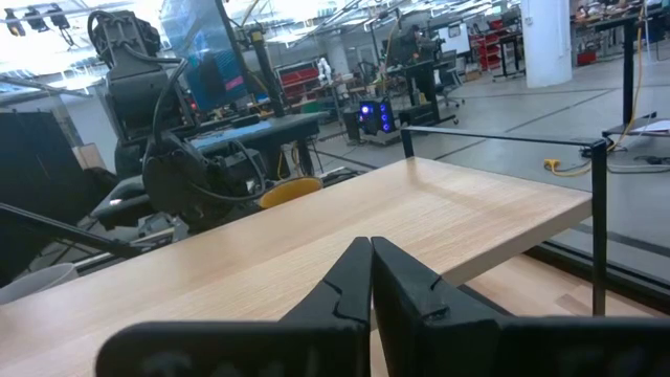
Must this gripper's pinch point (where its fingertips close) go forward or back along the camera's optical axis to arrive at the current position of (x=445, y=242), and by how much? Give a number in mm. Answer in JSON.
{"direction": "forward", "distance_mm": 141}

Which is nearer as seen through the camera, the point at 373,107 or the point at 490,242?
the point at 490,242

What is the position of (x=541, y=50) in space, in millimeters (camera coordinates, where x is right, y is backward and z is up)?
(2514, -4120, 1720)

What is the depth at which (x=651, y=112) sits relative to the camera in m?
2.99

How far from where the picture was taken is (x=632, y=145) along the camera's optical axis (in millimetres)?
2757

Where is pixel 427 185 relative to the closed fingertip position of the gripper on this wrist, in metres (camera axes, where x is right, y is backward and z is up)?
(0.090, -0.265, 0.024)

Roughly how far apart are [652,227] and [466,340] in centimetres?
238.6

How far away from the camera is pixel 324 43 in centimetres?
415.4

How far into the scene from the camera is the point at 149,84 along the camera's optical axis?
39.1 centimetres

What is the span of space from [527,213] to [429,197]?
95 millimetres

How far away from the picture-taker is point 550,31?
4.00 m

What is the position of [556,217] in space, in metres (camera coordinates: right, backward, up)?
(0.166, -0.255, -0.020)

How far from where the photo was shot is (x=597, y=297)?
0.28m

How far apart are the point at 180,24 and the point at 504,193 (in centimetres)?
127.3

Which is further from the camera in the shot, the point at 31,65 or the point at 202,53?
the point at 31,65

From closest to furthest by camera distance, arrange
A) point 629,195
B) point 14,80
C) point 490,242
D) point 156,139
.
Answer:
point 490,242, point 156,139, point 629,195, point 14,80

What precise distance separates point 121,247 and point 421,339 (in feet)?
2.57

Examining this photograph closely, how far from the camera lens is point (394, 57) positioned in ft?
13.95

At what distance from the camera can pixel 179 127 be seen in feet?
1.33

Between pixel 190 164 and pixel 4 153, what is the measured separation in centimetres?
415.8

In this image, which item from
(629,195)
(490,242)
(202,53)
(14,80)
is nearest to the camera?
(490,242)

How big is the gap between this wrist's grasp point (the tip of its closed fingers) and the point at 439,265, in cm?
13.3

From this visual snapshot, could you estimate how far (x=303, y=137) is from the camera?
1.24 m

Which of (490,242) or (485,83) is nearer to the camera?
(490,242)

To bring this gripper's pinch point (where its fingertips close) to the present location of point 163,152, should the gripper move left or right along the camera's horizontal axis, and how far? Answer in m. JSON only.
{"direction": "left", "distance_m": 0.203}

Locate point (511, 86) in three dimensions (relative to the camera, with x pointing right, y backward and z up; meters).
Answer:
(2.486, -4.796, 1.490)

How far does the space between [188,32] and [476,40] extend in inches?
169.64
